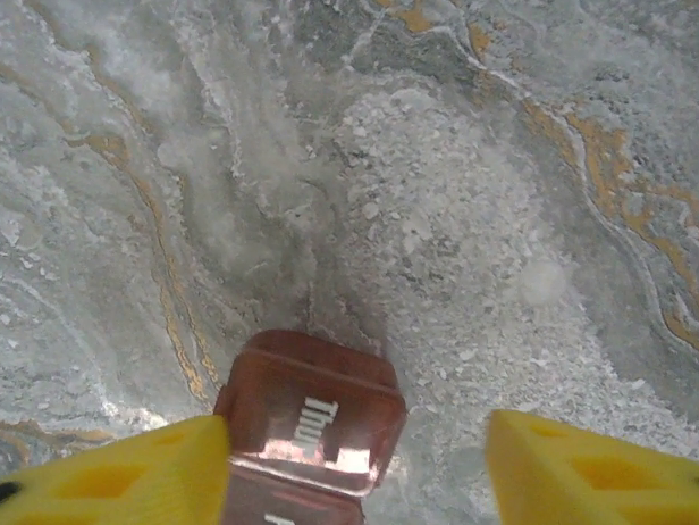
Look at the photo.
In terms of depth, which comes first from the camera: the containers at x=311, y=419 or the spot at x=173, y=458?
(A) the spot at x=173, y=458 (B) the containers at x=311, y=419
A
